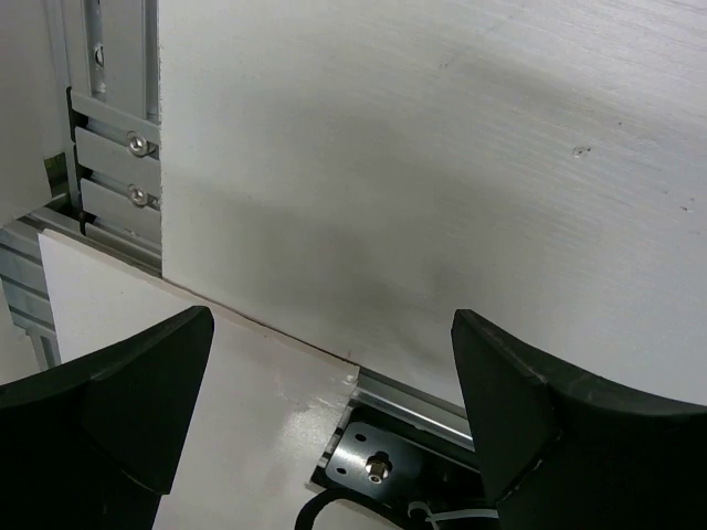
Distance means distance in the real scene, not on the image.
What's the straight distance from the spot at (565, 200) over to the spot at (538, 188)? Round it.
0.01 meters
Which of these is closer to the viewer: the spot at (340, 208) or the spot at (565, 200)?
The spot at (565, 200)
Estimate depth: the spot at (57, 357). Round it.
0.32 meters
